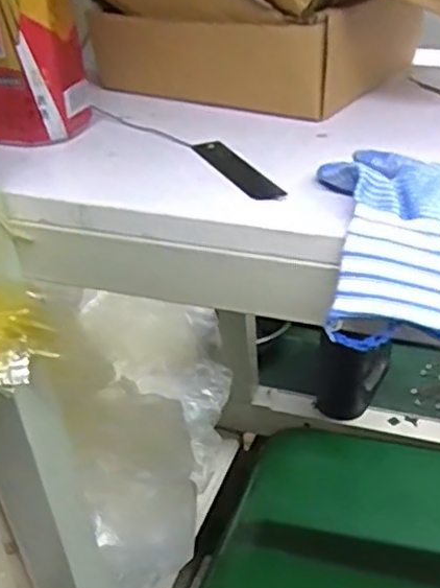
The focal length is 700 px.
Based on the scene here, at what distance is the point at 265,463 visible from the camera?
0.995m

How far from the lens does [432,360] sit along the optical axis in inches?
41.56

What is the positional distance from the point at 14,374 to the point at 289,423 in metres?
0.658

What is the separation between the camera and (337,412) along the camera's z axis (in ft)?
3.232

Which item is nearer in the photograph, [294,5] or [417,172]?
[417,172]

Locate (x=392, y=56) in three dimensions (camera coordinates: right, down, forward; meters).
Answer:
(0.141, -0.190, 0.587)

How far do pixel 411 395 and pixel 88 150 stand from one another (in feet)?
2.334

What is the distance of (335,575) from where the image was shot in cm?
80.3

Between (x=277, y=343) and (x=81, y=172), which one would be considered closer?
(x=81, y=172)

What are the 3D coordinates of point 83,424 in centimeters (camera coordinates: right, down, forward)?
(-14.5, 14.1, 73.6)

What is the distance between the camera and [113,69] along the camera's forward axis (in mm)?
598

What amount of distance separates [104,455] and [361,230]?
0.482 meters

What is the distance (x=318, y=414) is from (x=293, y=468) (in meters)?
0.089

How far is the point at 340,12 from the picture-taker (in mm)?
485

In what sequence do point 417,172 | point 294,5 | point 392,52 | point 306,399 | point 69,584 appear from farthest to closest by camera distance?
point 306,399 → point 69,584 → point 392,52 → point 294,5 → point 417,172

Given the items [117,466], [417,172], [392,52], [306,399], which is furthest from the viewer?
[306,399]

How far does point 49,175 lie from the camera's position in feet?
1.585

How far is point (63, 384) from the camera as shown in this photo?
2.379ft

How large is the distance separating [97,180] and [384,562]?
0.570 m

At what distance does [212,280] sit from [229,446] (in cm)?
66.2

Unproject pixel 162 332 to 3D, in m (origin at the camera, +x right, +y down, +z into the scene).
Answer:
(-0.084, 0.059, 1.014)

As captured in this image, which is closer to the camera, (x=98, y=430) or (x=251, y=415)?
(x=98, y=430)

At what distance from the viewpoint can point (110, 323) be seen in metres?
0.982
